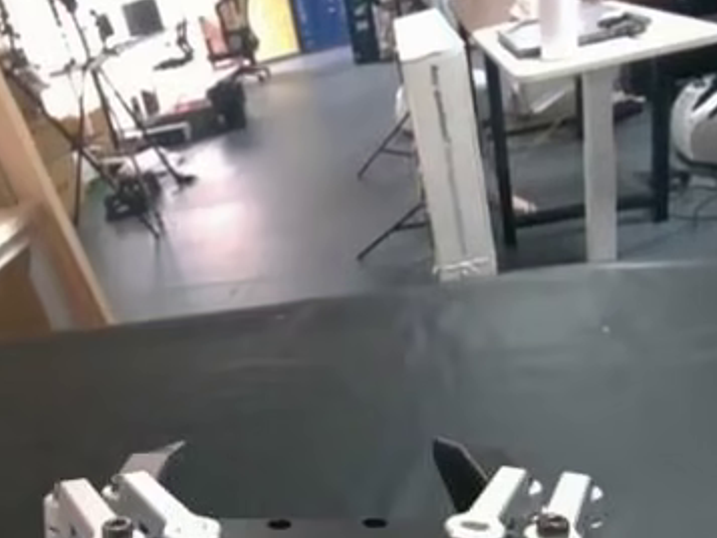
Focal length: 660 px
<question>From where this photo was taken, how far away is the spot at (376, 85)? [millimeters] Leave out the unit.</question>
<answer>5304</answer>
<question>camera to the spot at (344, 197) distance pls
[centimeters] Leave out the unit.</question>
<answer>331.6</answer>
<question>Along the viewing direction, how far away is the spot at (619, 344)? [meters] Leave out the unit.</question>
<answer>0.512</answer>
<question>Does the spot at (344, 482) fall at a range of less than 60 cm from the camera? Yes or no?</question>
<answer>Yes</answer>
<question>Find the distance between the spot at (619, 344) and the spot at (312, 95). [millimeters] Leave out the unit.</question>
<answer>5306</answer>
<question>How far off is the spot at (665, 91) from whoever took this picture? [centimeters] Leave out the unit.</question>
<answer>215.3</answer>
